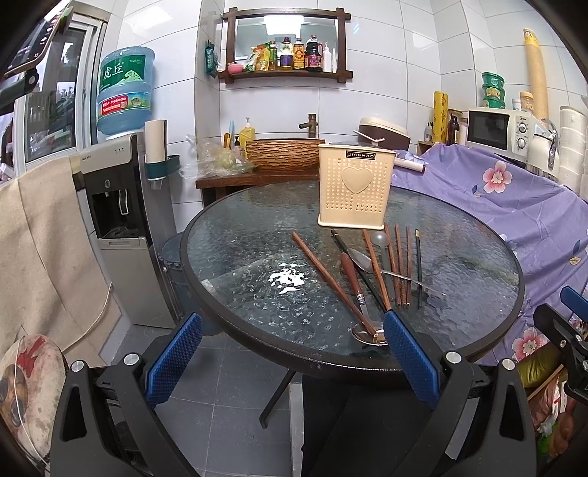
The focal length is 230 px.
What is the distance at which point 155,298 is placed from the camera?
35.35 inches

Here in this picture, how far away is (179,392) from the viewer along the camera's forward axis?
0.706m

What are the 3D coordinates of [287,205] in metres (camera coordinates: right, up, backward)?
(-0.014, 0.104, -0.557)

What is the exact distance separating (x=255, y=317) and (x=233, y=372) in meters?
0.781

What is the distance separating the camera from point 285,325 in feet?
0.729

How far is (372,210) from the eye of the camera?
0.412m

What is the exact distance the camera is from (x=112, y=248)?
76.6 cm

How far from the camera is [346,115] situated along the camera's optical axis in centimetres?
118.2

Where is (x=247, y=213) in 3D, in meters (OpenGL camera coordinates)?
(-0.107, 0.078, -0.510)

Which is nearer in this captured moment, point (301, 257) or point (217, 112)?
point (301, 257)

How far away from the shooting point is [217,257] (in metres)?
0.340

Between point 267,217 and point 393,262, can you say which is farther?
point 267,217

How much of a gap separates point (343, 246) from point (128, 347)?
1.180m

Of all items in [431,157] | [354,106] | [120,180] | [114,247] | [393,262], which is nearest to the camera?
[393,262]

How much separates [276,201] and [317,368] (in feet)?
1.561

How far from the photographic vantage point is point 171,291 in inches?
37.33

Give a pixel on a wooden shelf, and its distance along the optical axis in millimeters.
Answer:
(285, 73), 997 millimeters

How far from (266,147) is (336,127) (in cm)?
58.5
